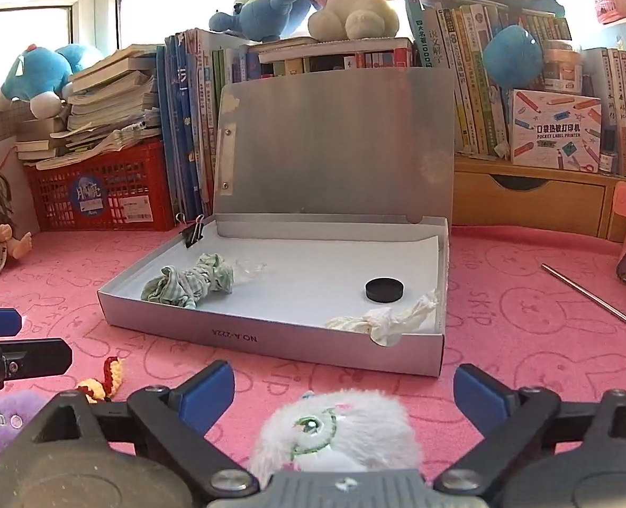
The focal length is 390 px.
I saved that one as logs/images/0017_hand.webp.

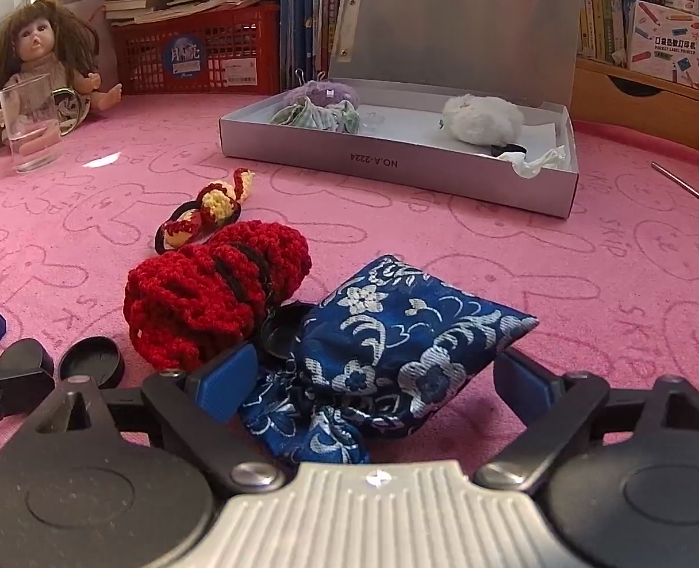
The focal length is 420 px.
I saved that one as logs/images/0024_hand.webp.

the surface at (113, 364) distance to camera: 16.6cm.
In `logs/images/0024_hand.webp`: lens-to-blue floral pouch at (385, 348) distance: 12.2cm.
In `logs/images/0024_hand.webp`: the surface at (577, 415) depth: 7.2cm.
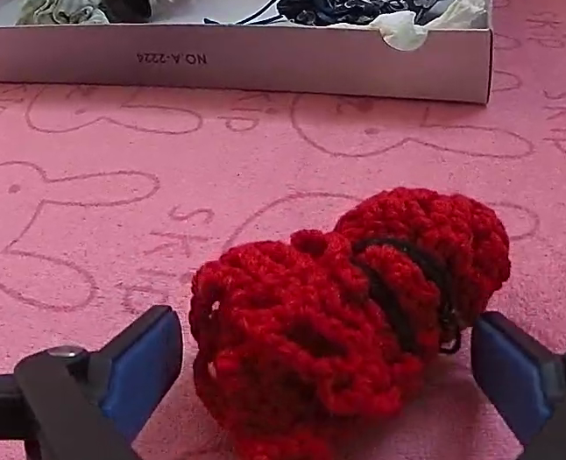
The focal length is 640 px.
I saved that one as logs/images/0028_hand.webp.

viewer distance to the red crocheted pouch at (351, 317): 12.4cm.
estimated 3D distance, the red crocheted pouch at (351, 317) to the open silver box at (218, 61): 19.9cm.
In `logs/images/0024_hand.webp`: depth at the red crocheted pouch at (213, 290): 15.6cm.
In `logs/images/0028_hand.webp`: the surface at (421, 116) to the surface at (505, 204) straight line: 6.7cm.
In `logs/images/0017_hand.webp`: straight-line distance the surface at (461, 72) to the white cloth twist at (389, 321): 38.0cm.
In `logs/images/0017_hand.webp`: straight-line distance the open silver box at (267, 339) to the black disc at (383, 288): 12.4cm.
